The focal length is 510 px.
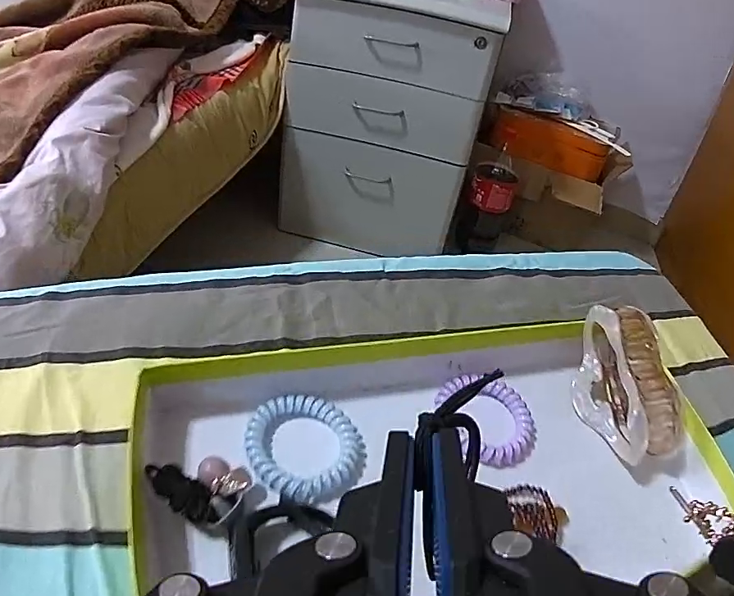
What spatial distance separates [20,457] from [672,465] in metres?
0.35

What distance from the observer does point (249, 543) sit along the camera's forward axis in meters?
0.17

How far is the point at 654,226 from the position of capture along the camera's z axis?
53.41 inches

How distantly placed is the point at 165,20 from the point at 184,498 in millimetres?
859

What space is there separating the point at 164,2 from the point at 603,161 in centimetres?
102.9

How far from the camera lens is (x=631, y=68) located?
1108 millimetres

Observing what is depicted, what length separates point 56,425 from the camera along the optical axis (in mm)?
215

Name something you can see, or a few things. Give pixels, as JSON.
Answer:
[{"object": "black cord bracelet", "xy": [443, 416]}]

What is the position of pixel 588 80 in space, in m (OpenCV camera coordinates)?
(0.576, -0.590, 1.166)

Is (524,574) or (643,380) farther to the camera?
(643,380)

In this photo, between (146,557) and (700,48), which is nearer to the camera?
(146,557)

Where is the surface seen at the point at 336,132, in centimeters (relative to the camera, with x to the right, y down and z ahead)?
(-6.5, -33.2, 97.5)

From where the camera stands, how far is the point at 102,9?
0.74 metres

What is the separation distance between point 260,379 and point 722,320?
101.3 cm

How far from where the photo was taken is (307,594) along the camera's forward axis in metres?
0.07

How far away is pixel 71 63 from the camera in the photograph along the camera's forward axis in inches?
23.59

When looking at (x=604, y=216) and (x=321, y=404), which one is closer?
(x=321, y=404)

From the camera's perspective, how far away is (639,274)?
377 mm
